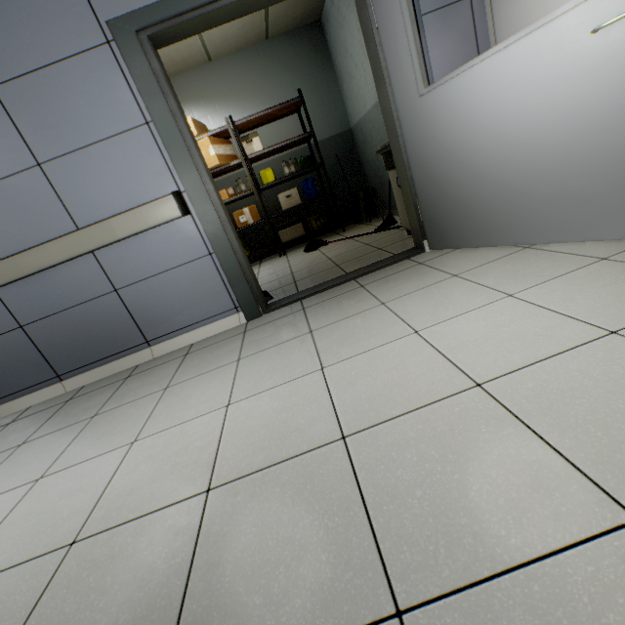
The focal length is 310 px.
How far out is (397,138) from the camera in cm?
243

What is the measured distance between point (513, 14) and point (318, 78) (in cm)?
417

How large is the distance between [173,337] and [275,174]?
4227 millimetres

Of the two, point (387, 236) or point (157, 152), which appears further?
point (387, 236)

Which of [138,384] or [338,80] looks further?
[338,80]

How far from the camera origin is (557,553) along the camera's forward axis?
607 millimetres

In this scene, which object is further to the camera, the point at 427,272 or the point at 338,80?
the point at 338,80

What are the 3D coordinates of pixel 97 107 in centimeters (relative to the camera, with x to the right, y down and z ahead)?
(-147, -140, 214)

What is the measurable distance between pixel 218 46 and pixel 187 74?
74 cm

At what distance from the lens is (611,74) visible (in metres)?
1.37

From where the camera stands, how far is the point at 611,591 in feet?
1.76

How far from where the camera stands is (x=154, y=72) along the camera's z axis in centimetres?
211

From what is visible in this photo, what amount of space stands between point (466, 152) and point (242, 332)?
2.01 meters

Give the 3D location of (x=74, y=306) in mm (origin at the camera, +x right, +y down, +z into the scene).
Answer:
(-1917, -51, 2520)

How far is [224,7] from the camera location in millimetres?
2061

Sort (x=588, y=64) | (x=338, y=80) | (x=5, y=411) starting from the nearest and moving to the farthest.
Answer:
(x=588, y=64) → (x=5, y=411) → (x=338, y=80)

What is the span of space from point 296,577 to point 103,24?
3.07 metres

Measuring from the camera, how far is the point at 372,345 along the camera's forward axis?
1.59 meters

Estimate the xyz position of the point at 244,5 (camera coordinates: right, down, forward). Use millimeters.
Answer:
(-460, -2081, 2117)

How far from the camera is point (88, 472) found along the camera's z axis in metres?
1.45

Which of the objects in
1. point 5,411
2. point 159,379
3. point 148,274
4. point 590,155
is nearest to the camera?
point 590,155

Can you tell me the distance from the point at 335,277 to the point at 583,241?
1.74 meters

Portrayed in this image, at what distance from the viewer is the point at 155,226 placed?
2.36 meters
